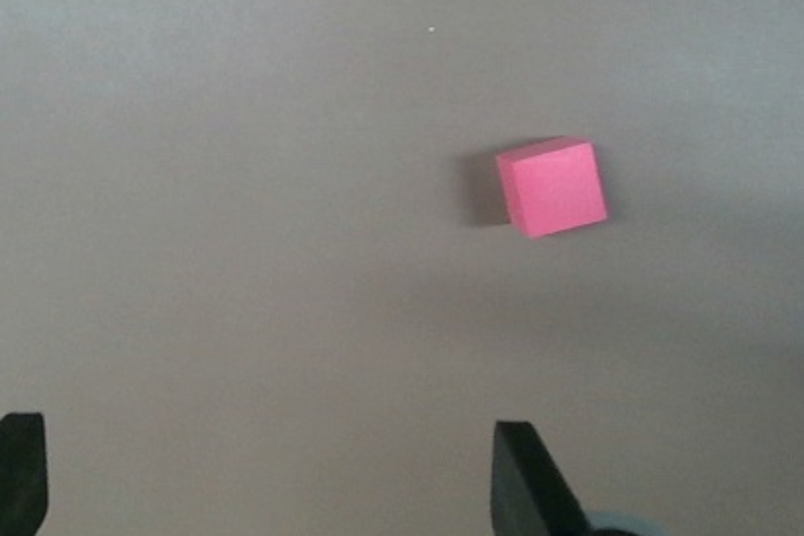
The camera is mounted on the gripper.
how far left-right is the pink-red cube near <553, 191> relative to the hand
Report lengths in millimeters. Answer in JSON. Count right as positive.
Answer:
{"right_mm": 184}
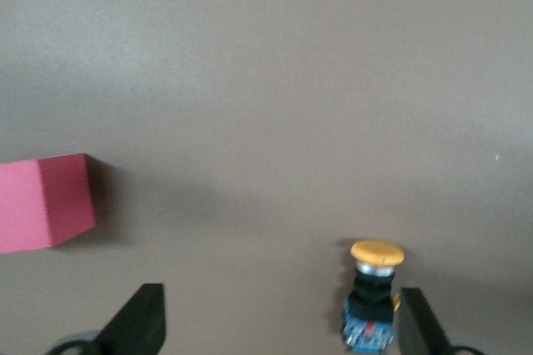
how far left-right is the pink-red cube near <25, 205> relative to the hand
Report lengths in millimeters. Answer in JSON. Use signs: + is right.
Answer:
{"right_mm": -176}
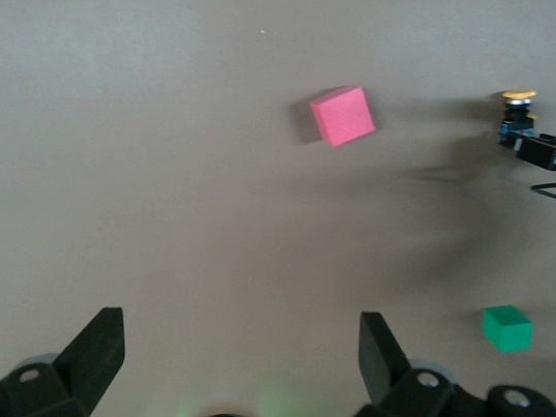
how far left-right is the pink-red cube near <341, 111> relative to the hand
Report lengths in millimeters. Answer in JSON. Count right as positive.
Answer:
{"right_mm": 104}
